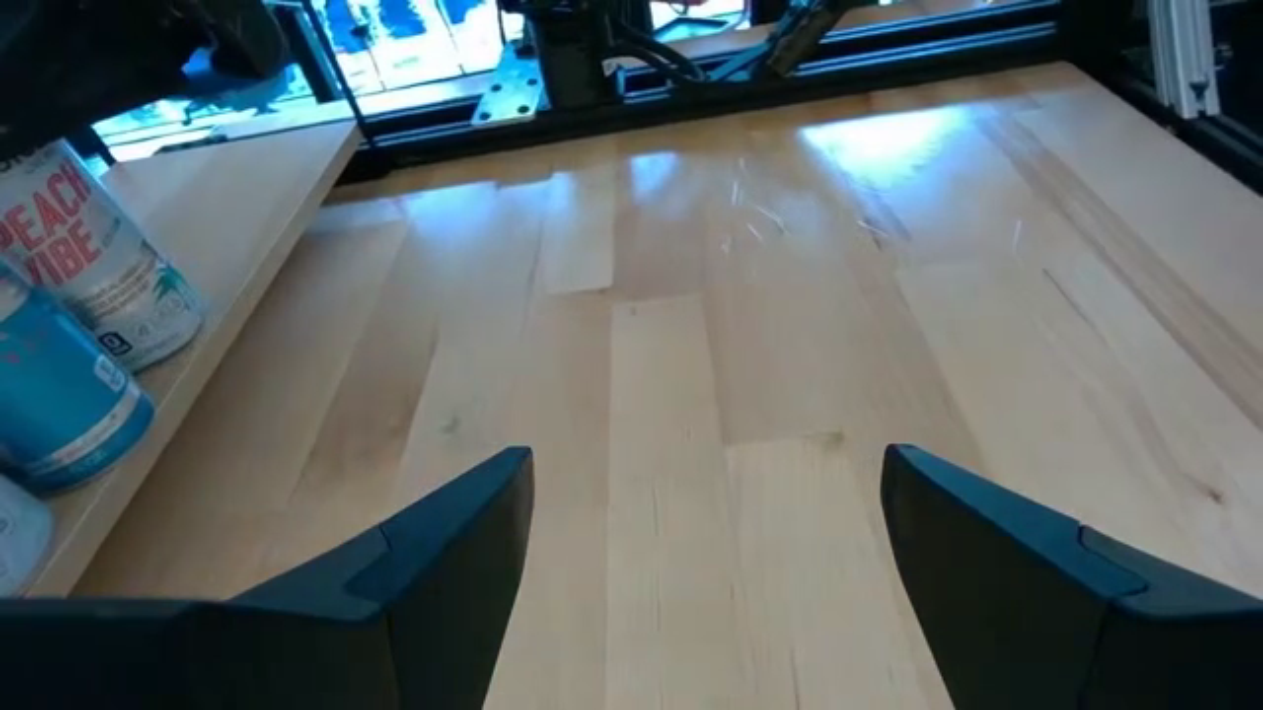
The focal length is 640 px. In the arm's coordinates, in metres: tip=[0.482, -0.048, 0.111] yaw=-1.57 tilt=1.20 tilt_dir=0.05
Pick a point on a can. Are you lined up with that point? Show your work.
Can: pixel (75, 247)
Where the gripper would land if it went straight down: below the image
Offset right in the image ≈ -0.218 m
Offset up in the image ≈ 0.132 m
Image right, in the arm's axes = (cos(yaw), sin(yaw)) = (cos(-1.57), sin(-1.57)) = (0.001, -1.000)
Image up, in the arm's axes = (-sin(yaw), cos(yaw)) = (1.000, 0.001)
Move = offset right × image right + offset up × image up = -0.218 × (0.001, -1.000) + 0.132 × (1.000, 0.001) = (0.132, 0.218) m
New position = tip + move = (0.482, -0.048) + (0.132, 0.218) = (0.614, 0.170) m
Length of the move = √(0.132² + 0.218²) = 0.255 m
Lined up (within 0.02 m)? 0.255 ≥ 0.02, so no
